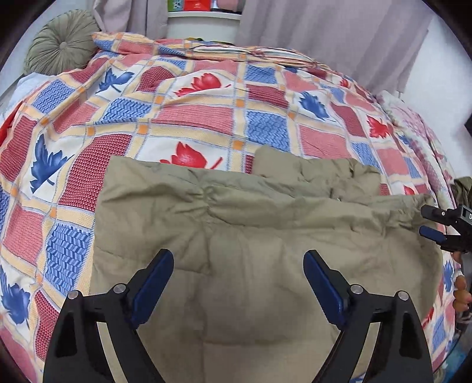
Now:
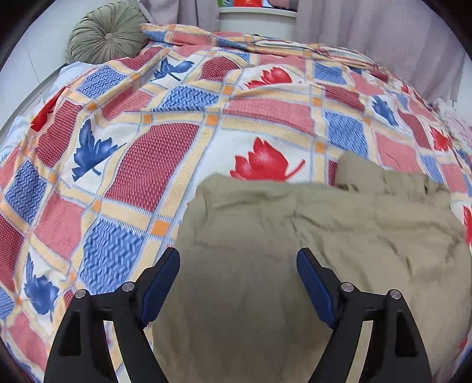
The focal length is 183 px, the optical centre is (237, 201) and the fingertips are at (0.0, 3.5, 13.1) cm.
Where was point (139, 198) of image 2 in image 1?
[85, 202]
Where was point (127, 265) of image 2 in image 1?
[79, 259]
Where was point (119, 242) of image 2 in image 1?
[72, 240]
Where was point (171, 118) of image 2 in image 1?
[109, 130]
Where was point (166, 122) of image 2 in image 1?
[106, 133]
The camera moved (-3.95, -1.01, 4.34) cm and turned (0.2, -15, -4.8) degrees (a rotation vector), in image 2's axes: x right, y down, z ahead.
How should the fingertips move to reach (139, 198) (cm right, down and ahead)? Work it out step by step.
Same point in image 1: (85, 202)
Lens distortion: too large to triangulate
Depth by eye ~ 19.9 cm
Right of the camera ~ -12.0 cm
Down from the camera ~ -0.3 cm
Offset = (right, down, depth) - fingertips = (-12.0, -0.3, 19.9) - (0.0, 3.5, 13.1) = (-12.0, -3.8, 6.8) cm
Would closing now pinch that exact spot? no
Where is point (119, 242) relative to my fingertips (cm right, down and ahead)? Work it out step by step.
Same point in image 1: (72, 240)
Lens distortion: too large to triangulate
Depth by eye ~ 17.3 cm
Right of the camera ~ -13.5 cm
Down from the camera ~ 4.7 cm
Offset = (right, down, depth) - fingertips = (-13.5, 4.7, 17.3) - (0.0, 3.5, 13.1) = (-13.5, 1.2, 4.2) cm
Would closing now pinch that exact spot? no
